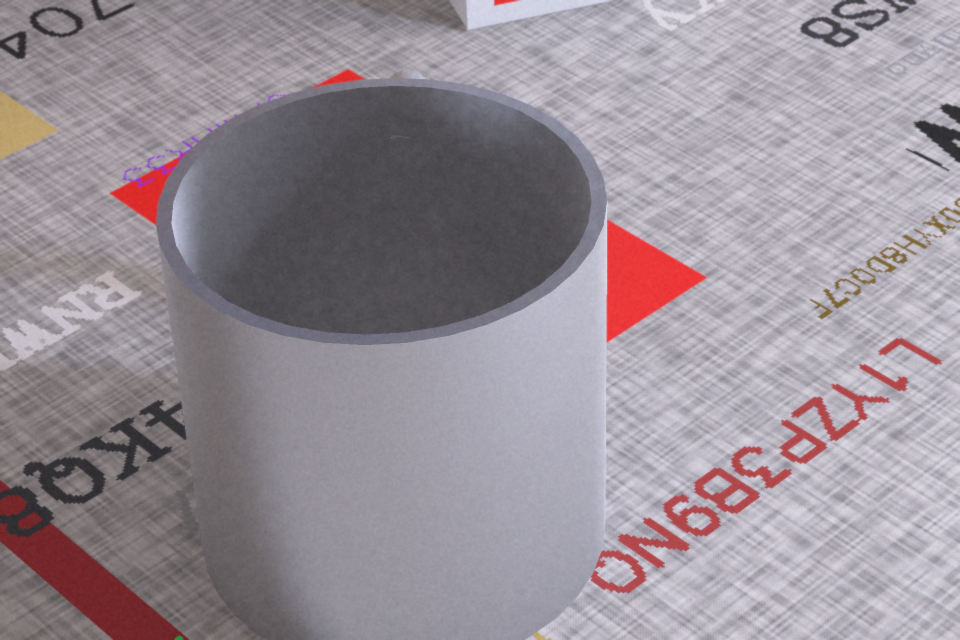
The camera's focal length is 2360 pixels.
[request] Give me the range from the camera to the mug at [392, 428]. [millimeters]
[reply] about 436 mm
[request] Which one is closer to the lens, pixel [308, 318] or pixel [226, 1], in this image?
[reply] pixel [308, 318]
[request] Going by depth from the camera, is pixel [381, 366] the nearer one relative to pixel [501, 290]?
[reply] yes
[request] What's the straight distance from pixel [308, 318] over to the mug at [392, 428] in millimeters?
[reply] about 89 mm
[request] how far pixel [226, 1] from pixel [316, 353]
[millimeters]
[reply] about 278 mm
